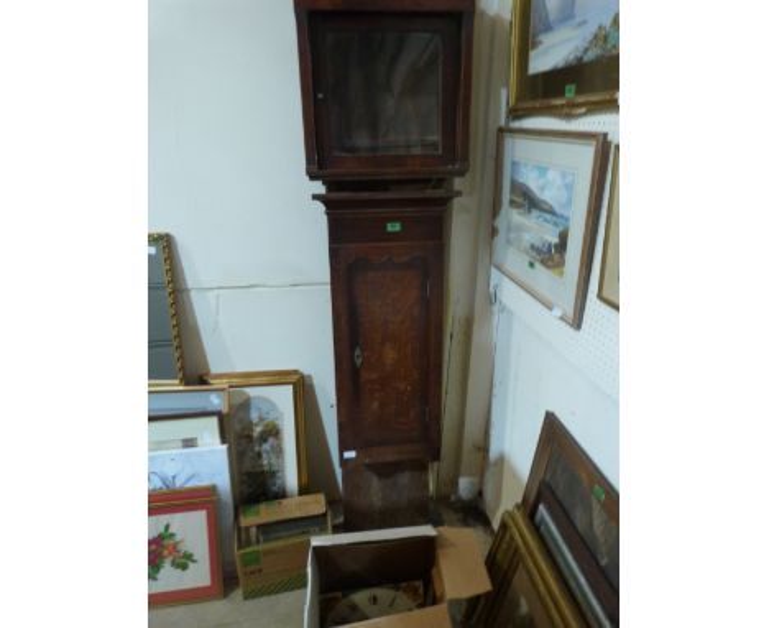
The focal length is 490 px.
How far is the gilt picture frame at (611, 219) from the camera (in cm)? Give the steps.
Opposite edges: (614, 145), (614, 309)
Actual size ≈ 31.5 cm
Apparent size = 309 - 145 = 164 px
Depth = focal length × actual size / apparent size = 490 × 31.5 / 164 = 94.1 cm
